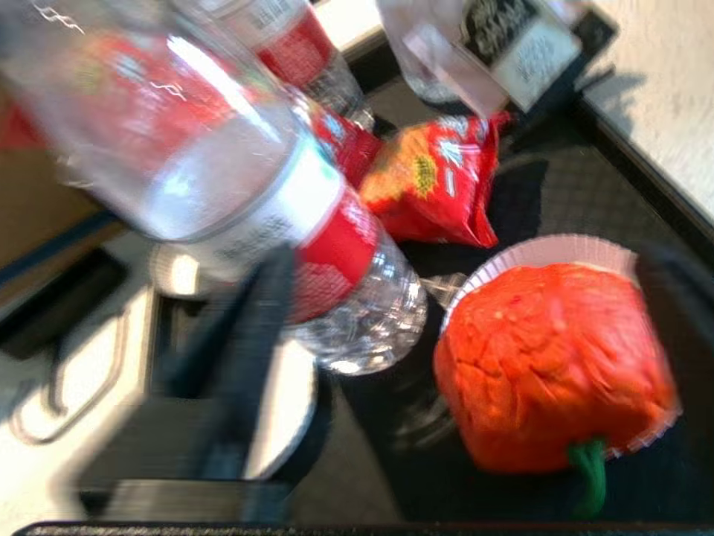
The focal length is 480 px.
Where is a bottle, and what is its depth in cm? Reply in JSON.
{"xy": [166, 116], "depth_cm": 14.0}
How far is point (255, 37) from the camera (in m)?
0.296
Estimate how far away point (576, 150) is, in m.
0.294
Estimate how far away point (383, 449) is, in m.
0.244
